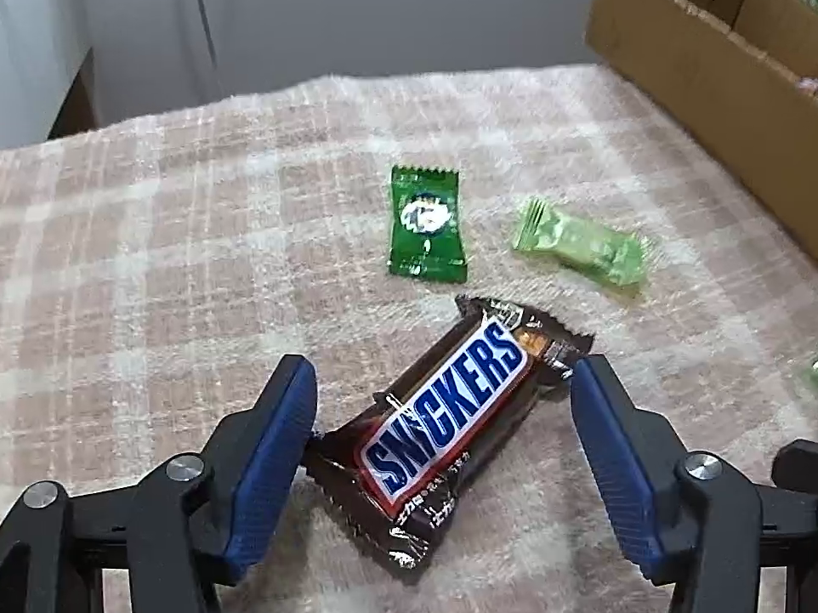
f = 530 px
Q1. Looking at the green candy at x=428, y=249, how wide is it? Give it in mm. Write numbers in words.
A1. twenty-two millimetres

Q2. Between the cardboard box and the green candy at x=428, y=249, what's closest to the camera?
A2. the green candy

